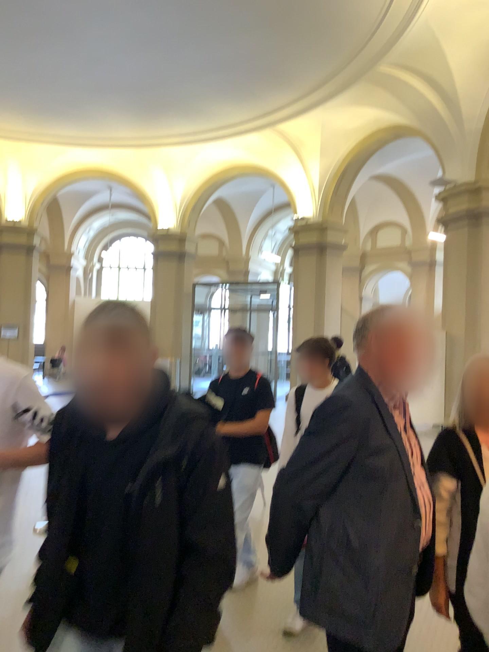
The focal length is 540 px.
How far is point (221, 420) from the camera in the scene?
344 centimetres

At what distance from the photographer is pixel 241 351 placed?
3.51 m

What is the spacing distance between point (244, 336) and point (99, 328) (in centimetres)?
234

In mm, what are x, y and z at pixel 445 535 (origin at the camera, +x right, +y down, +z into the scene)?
(743, 782, 2016)

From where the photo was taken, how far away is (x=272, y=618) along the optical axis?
321cm

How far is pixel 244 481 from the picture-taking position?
3.47 meters

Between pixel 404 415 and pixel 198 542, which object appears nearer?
pixel 198 542

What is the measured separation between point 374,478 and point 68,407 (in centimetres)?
89

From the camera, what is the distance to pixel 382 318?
171 centimetres

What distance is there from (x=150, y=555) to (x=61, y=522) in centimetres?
25

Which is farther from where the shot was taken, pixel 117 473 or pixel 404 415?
pixel 404 415

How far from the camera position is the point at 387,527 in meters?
1.57

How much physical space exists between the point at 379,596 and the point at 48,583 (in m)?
0.89

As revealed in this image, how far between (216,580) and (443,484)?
1.09m

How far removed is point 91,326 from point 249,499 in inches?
102

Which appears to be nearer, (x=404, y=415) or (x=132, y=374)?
(x=132, y=374)

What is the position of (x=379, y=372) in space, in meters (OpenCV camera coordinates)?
(0.42, 0.15, 1.70)

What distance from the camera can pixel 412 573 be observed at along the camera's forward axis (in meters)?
1.59

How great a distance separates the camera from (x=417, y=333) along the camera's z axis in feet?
5.66

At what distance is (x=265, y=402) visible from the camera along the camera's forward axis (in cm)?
348

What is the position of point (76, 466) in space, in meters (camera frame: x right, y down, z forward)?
(-0.43, 0.36, 1.37)
